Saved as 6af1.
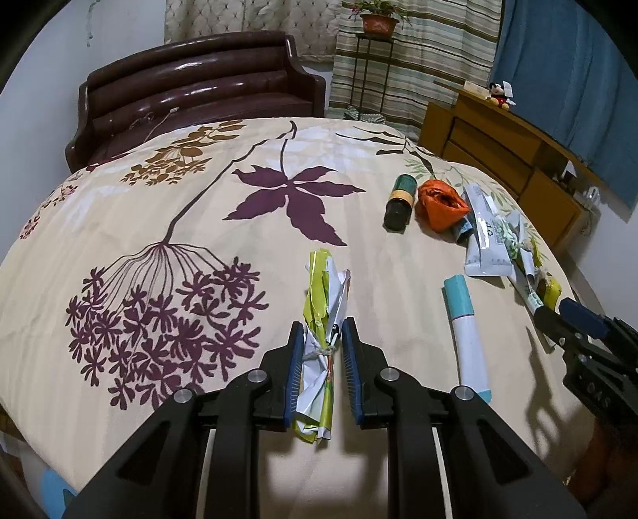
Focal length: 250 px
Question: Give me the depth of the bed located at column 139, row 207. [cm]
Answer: ~19.6 cm

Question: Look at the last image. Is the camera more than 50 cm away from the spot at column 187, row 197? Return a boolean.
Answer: false

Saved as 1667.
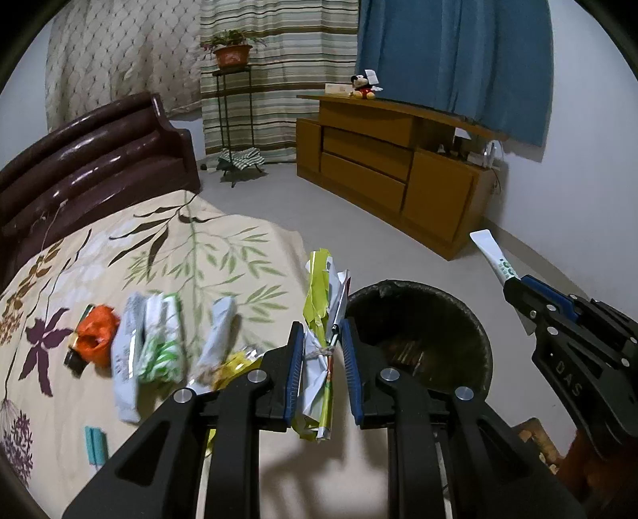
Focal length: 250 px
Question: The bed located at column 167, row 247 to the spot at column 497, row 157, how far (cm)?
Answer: ~165.2 cm

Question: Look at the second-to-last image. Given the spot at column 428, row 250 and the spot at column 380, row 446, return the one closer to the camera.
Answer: the spot at column 380, row 446

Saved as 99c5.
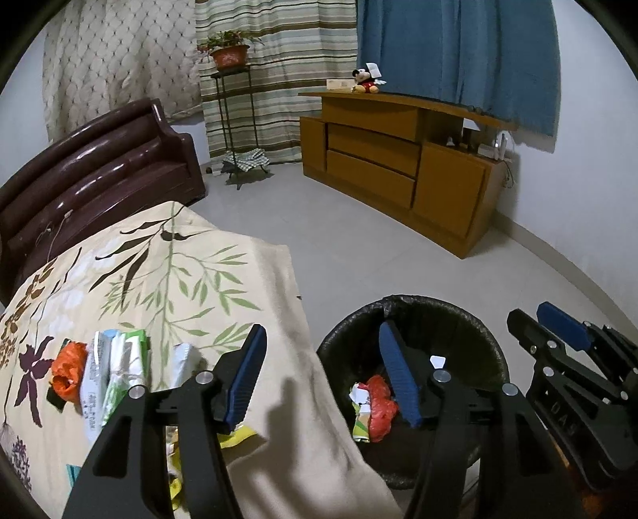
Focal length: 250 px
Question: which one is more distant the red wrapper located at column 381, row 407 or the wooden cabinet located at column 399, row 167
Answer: the wooden cabinet

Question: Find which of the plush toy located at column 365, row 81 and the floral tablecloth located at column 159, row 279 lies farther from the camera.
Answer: the plush toy

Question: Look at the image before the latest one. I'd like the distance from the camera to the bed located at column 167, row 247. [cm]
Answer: ~25.9 cm

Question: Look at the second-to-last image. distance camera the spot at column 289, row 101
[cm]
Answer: ~177.3 cm

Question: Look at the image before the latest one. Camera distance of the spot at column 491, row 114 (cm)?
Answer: ~97.9 cm

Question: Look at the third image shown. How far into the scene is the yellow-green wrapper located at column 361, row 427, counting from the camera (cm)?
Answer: ~24.2 cm

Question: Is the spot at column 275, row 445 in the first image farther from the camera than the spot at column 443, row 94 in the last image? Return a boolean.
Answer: false

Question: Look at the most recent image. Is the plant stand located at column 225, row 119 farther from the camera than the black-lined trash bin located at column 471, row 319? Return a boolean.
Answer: true

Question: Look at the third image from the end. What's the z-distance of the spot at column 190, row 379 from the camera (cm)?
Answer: ~10.4 cm

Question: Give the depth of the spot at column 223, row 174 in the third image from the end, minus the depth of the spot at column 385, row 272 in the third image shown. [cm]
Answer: -80.6 cm

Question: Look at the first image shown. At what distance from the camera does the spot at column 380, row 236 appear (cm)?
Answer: ~19.0 cm

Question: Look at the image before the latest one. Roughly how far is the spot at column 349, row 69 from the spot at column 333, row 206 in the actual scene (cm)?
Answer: ~126.3 cm

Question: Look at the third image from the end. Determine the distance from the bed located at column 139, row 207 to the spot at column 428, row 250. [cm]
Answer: ~27.4 cm

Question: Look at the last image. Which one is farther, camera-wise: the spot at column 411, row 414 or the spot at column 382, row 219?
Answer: the spot at column 382, row 219

